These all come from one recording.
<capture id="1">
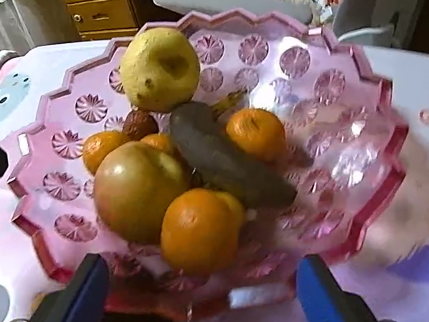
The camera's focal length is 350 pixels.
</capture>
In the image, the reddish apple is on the left.
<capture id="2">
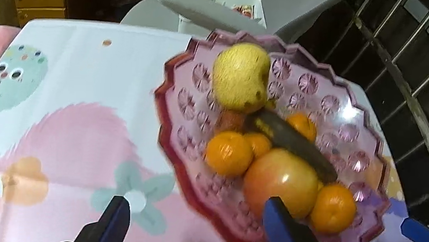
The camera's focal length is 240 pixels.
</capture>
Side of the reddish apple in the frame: right.
